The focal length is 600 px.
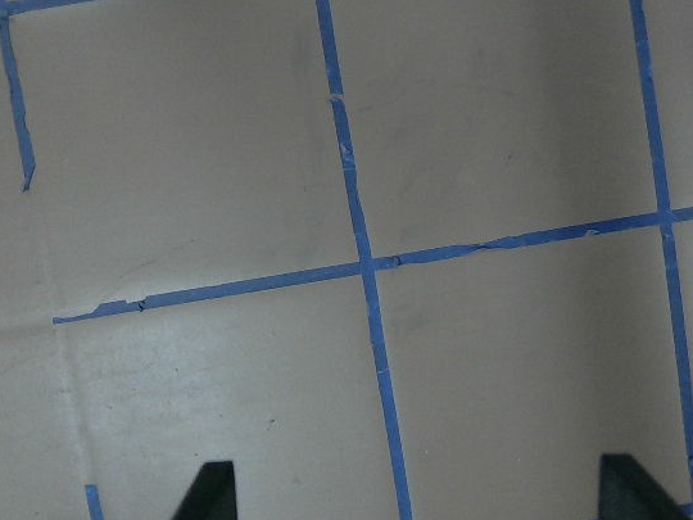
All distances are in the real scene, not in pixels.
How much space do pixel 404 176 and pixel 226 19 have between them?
0.592 feet

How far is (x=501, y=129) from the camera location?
458mm

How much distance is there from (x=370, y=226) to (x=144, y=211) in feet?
0.578

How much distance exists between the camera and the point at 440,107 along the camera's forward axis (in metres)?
0.458

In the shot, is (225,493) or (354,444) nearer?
(225,493)

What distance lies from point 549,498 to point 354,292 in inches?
9.16

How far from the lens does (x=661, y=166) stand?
0.458m

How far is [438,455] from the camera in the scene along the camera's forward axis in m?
0.481

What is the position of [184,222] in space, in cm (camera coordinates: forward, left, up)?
(47.0, 12.6, 2.9)

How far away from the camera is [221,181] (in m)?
0.467

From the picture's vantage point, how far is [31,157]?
46.9 centimetres

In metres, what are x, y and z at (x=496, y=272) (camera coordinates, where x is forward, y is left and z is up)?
(0.468, -0.118, -0.010)

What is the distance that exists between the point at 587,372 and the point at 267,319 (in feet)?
0.850

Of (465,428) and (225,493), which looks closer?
(225,493)

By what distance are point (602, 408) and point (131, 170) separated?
1.372 ft

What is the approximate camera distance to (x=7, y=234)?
0.474m

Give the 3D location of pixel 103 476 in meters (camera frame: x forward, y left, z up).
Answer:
(0.489, 0.196, -0.175)

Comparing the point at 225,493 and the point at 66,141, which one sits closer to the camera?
the point at 225,493

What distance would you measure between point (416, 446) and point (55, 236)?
0.329 metres

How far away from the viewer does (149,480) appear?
1.602 feet

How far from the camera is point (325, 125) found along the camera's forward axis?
0.461 metres
